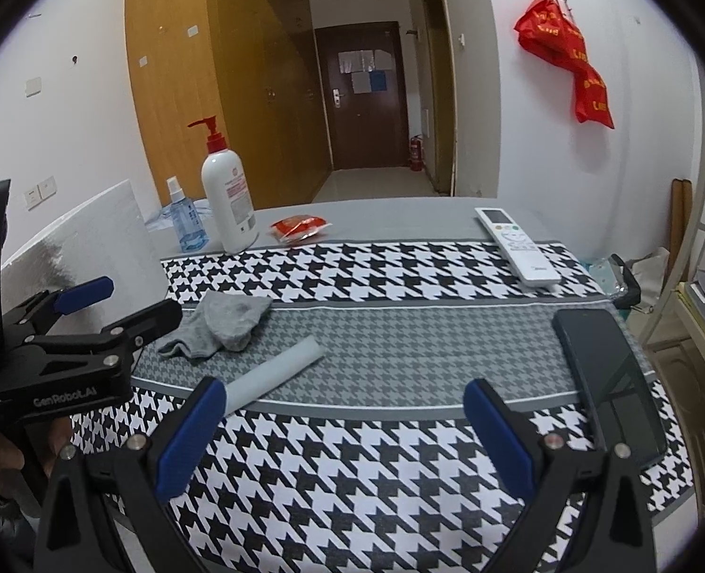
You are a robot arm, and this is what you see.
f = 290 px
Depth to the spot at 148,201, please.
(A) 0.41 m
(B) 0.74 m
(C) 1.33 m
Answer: (C) 1.33 m
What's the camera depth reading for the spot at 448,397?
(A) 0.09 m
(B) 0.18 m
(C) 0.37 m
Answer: (B) 0.18 m
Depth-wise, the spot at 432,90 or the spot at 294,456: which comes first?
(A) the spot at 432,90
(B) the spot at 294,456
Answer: (B) the spot at 294,456
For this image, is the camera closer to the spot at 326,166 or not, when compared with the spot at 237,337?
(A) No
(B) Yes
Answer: (A) No
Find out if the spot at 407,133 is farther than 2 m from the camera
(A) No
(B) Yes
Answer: (B) Yes
